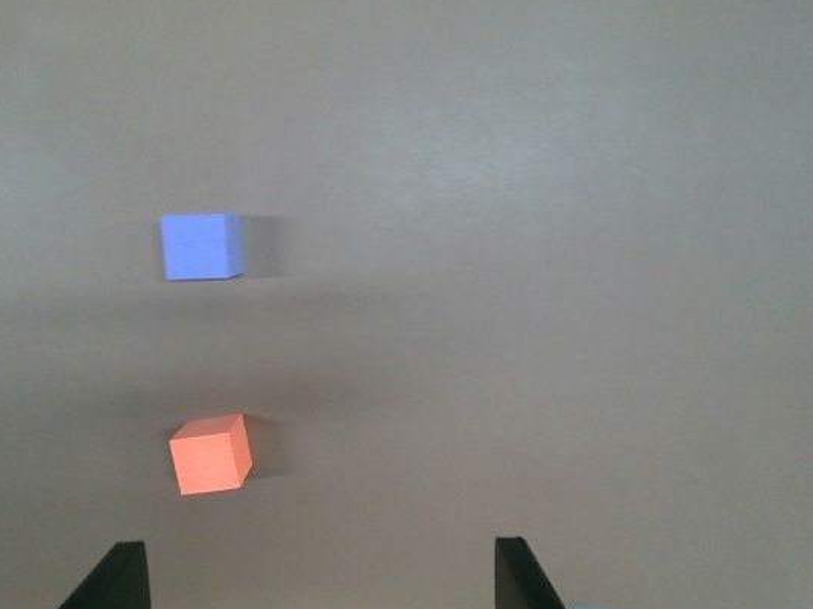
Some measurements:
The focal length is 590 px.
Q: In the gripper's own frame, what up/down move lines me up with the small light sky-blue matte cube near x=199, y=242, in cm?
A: Move 10.1 cm up.
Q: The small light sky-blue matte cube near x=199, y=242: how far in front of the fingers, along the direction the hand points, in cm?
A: Looks like 39.6 cm.
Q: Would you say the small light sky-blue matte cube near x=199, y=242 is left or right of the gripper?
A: Left, I think.
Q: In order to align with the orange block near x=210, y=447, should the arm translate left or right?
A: That's left.
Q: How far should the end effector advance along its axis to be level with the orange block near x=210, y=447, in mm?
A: About 415 mm.
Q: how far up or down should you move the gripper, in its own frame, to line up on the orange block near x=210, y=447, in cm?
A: You'd move 10.1 cm down.
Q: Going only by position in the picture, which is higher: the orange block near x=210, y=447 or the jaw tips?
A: In the picture, the orange block near x=210, y=447 appears higher than the jaw tips.
